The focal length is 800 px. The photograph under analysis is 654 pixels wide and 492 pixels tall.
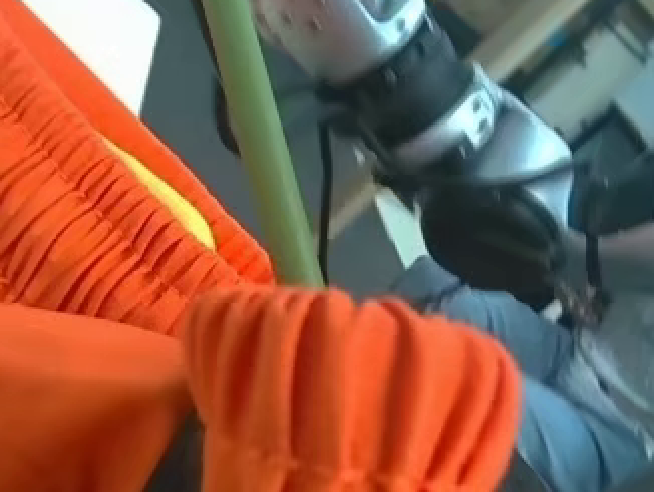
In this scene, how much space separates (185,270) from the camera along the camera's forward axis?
0.361ft

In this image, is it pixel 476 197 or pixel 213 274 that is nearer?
pixel 213 274

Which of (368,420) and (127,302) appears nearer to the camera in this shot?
(368,420)

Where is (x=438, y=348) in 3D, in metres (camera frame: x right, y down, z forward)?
(0.009, 0.008, 0.064)

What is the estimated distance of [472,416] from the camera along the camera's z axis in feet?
0.212

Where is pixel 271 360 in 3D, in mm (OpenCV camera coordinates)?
(-4, 9, 62)

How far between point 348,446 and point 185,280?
0.055 m

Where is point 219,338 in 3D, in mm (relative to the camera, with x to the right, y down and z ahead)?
(-9, 8, 66)

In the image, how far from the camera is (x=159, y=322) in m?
0.108

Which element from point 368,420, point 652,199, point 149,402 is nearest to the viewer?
point 368,420

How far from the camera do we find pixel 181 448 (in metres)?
0.072

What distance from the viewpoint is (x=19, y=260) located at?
0.381 ft

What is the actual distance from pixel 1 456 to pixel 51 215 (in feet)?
0.132

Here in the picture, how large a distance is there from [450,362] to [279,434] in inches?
0.59

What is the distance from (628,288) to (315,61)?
182 mm

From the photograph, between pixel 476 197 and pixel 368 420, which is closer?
pixel 368 420

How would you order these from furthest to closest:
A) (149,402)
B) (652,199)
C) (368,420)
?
(652,199) > (149,402) > (368,420)

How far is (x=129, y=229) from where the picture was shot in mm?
113

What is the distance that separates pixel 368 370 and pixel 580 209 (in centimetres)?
34.9

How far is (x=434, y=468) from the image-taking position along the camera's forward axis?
0.063 m

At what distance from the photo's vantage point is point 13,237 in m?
0.117

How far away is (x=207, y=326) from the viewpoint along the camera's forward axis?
6.7cm
